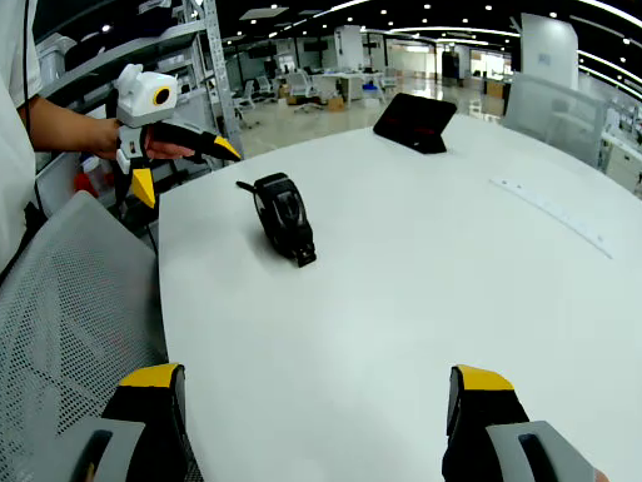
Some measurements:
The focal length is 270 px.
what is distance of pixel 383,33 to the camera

Close to 4348 millimeters.

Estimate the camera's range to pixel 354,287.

It's about 268 millimeters away.

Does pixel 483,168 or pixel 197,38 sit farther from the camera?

Farther: pixel 197,38

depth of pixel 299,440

155 millimeters or so.

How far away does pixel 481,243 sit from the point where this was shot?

It's 291 millimeters away.

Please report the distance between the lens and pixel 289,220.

I'd estimate 293 millimeters.

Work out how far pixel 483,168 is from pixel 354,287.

395 millimeters

